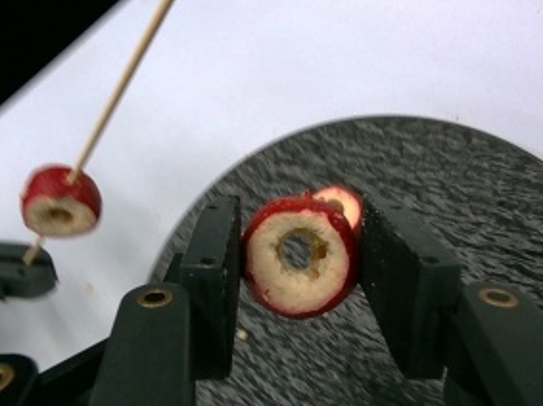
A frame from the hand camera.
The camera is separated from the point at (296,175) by 0.225 m.
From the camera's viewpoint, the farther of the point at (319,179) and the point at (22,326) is the point at (22,326).
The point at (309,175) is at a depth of 0.222 m.
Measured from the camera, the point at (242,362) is 0.191 m away.
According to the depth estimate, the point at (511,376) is 0.051 m from the camera.
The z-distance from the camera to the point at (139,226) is 0.272 m.
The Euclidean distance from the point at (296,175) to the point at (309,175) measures 0.007 m.
